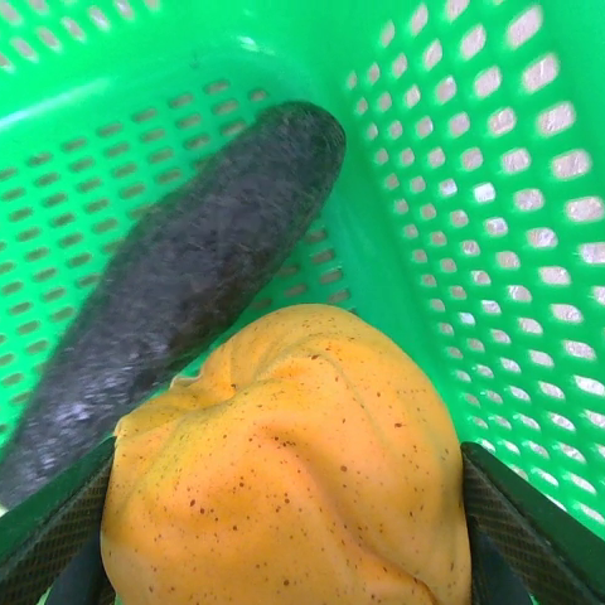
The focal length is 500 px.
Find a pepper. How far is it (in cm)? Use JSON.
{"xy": [291, 416], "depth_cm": 7.8}
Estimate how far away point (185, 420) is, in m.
0.09
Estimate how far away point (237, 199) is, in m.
0.12
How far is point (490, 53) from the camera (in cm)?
8.3
